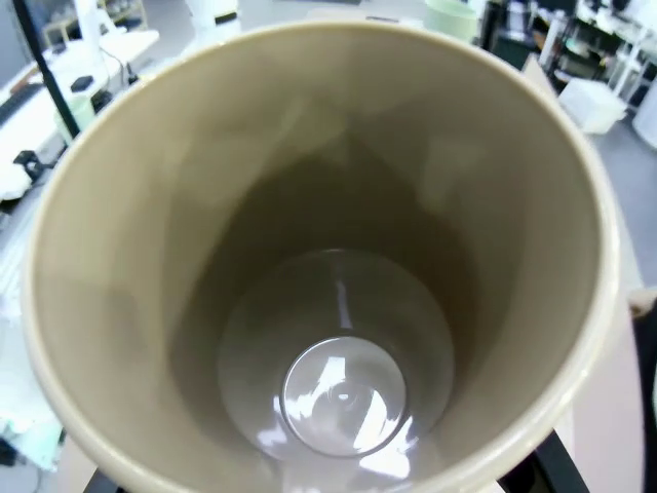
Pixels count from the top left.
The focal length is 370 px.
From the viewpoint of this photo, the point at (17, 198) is 639 millimeters away.
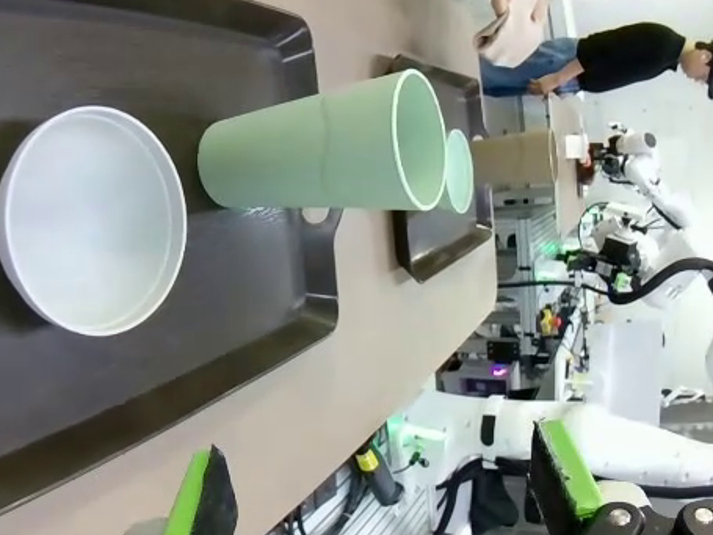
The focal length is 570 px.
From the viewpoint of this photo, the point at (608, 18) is 3704 millimeters away.
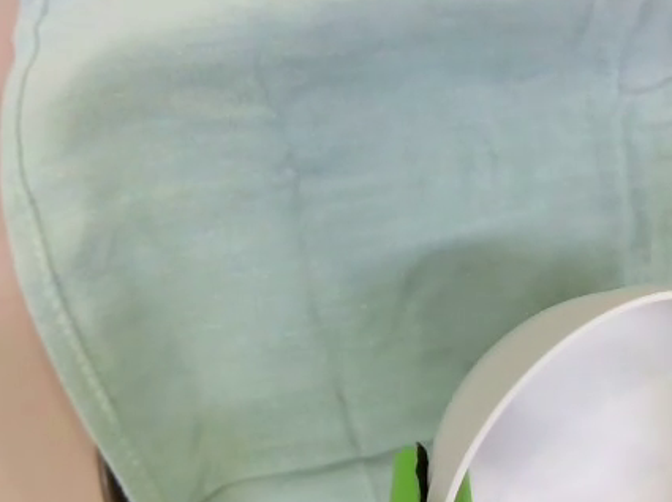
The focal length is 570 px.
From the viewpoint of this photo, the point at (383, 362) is 182 millimeters away.
